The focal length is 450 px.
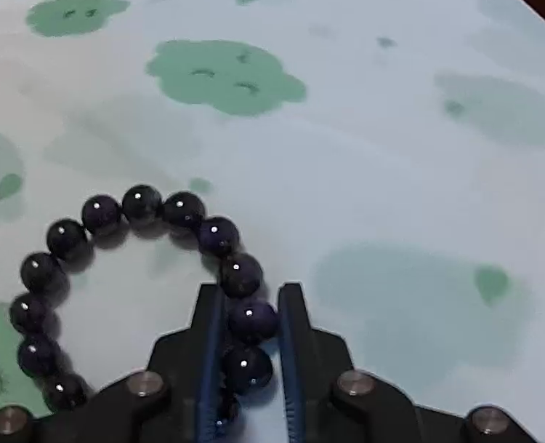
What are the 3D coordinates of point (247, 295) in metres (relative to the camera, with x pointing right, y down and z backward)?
(-0.007, 0.021, -0.126)

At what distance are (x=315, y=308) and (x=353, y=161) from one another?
0.06 metres

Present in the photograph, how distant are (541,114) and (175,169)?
155mm

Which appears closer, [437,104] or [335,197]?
[335,197]

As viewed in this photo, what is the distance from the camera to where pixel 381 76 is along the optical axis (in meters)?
0.18

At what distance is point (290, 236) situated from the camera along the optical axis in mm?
140

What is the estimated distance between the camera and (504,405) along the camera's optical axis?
0.347 ft

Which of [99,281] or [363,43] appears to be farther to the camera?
[363,43]

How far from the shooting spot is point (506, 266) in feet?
0.42

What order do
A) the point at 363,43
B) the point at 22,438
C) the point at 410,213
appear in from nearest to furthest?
the point at 22,438, the point at 410,213, the point at 363,43

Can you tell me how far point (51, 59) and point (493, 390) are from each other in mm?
228

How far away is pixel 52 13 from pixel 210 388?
0.23 meters

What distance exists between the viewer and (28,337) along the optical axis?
0.11 metres

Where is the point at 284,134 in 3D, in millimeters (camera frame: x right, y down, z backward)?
(5, -32, -164)

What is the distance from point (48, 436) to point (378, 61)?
18.4 cm

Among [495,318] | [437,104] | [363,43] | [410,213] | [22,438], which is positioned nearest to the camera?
[22,438]

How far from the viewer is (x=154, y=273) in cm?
13.4

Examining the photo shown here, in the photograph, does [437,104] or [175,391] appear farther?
[437,104]

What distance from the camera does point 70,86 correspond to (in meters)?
0.18

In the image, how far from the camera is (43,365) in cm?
10.9

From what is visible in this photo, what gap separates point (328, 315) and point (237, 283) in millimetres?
28

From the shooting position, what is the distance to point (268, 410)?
11.2 centimetres

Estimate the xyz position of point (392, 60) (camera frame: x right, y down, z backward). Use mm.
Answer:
(55, -71, -186)
